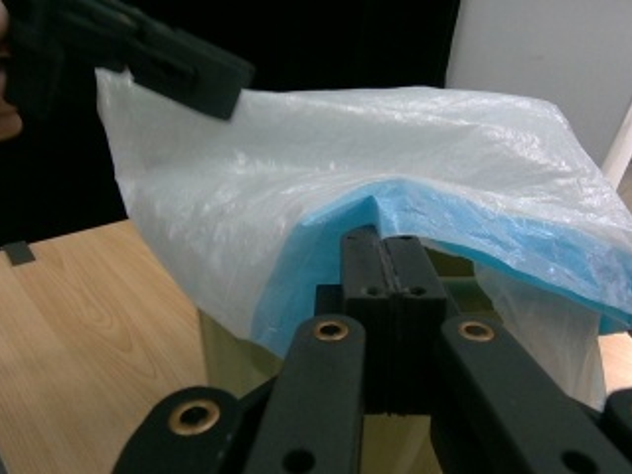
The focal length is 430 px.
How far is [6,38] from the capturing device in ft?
0.572

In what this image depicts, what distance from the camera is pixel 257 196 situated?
171 millimetres

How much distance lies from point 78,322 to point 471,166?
14.28 inches

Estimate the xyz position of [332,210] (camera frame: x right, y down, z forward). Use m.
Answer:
(0.006, -0.008, 0.137)

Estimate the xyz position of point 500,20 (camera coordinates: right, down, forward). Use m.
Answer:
(0.741, -0.867, 1.672)

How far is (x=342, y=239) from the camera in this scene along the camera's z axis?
0.106m

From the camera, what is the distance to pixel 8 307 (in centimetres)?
39.9

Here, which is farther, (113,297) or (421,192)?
(113,297)

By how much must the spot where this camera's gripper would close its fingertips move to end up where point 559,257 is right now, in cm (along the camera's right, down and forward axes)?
(6.7, 0.1, 2.7)

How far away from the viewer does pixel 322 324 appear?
2.78 inches

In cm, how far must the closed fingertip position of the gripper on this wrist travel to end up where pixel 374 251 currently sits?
1.7

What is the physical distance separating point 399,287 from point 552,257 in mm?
86

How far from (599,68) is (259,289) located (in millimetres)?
1838

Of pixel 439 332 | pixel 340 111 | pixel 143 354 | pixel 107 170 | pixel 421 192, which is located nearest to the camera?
pixel 439 332

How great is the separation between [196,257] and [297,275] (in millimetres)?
52

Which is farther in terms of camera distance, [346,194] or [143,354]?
[143,354]

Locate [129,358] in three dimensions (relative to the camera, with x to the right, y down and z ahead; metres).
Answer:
(-0.152, 0.099, 0.358)

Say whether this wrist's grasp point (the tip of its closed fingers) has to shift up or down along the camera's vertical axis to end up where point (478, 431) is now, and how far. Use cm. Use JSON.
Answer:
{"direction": "down", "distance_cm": 2.0}

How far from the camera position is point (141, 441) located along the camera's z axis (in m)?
0.053

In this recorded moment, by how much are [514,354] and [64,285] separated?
0.464 metres

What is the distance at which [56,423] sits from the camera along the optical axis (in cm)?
30.2

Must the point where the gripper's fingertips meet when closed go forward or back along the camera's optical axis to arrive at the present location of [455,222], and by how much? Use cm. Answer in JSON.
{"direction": "forward", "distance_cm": 2.7}

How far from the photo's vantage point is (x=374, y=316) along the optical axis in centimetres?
7.6

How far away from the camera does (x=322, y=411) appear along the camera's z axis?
0.055 metres

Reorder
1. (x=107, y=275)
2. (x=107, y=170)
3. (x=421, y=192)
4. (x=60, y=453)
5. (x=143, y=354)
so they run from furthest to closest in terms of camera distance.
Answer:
(x=107, y=170), (x=107, y=275), (x=143, y=354), (x=60, y=453), (x=421, y=192)

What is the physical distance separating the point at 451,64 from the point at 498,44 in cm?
21.8

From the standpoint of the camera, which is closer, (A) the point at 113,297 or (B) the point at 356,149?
(B) the point at 356,149
